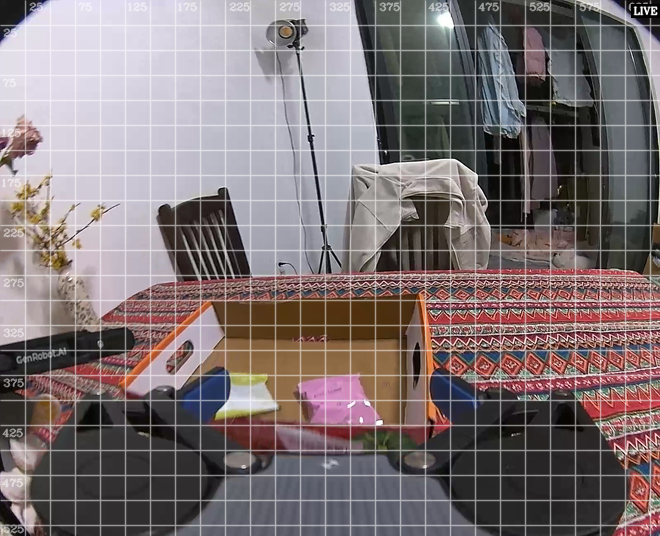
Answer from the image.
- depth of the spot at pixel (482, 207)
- 103.3 centimetres
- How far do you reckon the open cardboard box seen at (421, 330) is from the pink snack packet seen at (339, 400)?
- 11.8 centimetres
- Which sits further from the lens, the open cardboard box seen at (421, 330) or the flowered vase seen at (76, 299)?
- the flowered vase
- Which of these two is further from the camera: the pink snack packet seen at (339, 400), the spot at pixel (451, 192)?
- the spot at pixel (451, 192)
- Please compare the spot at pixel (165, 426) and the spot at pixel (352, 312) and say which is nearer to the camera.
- the spot at pixel (165, 426)
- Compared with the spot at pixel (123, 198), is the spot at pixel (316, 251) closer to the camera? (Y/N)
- N
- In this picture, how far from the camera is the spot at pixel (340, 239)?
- 192.1 centimetres
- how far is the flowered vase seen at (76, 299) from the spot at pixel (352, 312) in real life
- 55.6 centimetres
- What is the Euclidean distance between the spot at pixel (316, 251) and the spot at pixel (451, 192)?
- 108.4 centimetres
